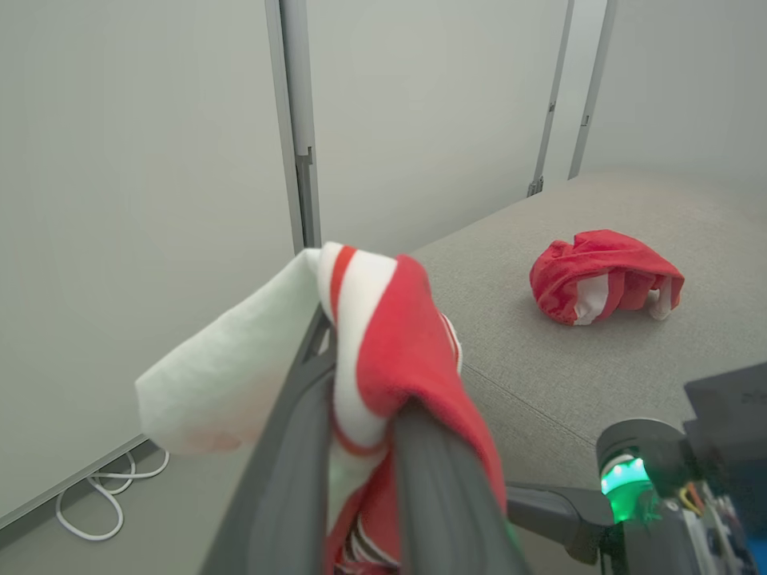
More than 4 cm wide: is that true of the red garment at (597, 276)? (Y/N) Y
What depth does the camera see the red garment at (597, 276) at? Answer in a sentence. From the lens, the red garment at (597, 276) is about 41.2 cm away.
